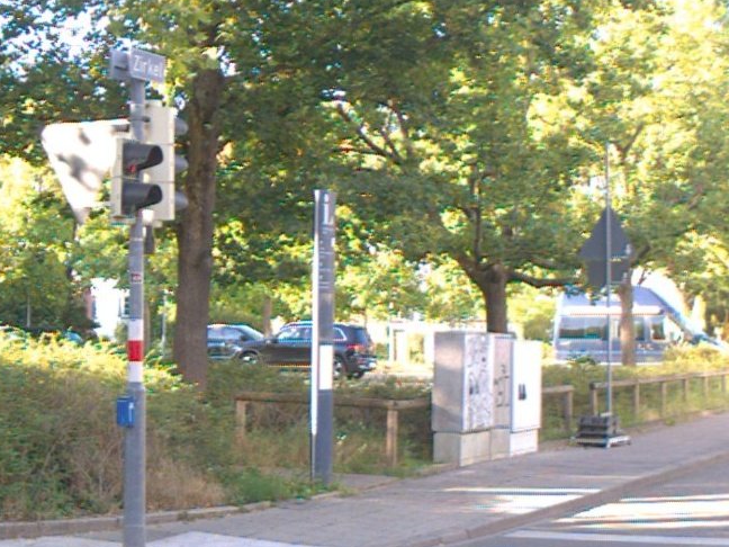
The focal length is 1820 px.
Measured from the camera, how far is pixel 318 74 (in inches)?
873

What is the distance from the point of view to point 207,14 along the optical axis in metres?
19.6

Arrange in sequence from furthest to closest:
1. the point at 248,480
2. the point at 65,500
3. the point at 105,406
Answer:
1. the point at 248,480
2. the point at 105,406
3. the point at 65,500

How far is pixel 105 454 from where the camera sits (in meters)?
14.9

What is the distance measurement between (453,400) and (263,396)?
7.13ft

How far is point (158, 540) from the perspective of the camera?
13752 millimetres

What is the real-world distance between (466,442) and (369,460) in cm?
126

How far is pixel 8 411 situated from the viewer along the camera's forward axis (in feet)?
46.5

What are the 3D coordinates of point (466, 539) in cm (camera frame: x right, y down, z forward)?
(82, 207, 1492)

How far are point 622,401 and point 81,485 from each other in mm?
16361

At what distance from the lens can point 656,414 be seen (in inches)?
1226

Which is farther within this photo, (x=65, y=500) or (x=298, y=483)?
(x=298, y=483)

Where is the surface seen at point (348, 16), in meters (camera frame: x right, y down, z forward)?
(-0.20, -2.80, 20.98)

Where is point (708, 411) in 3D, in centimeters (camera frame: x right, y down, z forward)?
(620, 239, 3393)

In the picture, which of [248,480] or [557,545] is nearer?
[557,545]

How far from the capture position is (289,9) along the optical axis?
19961 millimetres

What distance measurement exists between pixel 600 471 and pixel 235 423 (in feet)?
13.9

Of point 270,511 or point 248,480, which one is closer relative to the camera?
point 270,511

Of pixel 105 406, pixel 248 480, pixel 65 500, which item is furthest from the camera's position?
pixel 248 480

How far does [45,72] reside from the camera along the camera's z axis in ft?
74.2

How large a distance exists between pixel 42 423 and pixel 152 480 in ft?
4.23

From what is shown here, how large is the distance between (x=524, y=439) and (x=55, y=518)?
410 inches

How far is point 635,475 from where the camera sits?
20292mm
